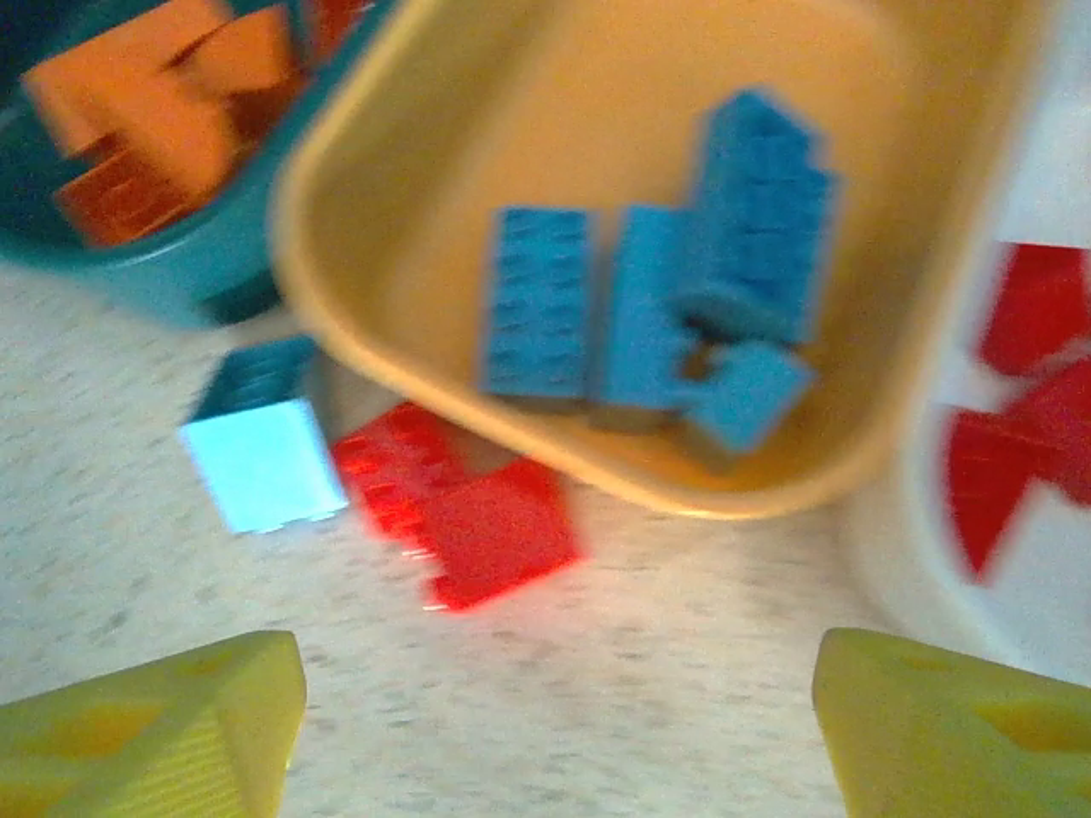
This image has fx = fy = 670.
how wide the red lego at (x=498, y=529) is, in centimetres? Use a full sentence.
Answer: Width-wise, the red lego at (x=498, y=529) comes in at 3.6 cm.
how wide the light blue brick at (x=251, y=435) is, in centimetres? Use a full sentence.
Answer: Width-wise, the light blue brick at (x=251, y=435) comes in at 3.4 cm.
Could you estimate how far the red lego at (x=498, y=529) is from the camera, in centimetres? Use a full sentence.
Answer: From the viewpoint of this photo, the red lego at (x=498, y=529) is 17.9 cm away.
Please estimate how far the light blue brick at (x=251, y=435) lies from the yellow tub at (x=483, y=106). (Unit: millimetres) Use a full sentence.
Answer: As the crow flies, the light blue brick at (x=251, y=435) to the yellow tub at (x=483, y=106) is 142 mm.
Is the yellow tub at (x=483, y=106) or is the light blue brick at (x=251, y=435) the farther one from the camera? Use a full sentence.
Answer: Between the yellow tub at (x=483, y=106) and the light blue brick at (x=251, y=435), the more distant from the lens is the yellow tub.
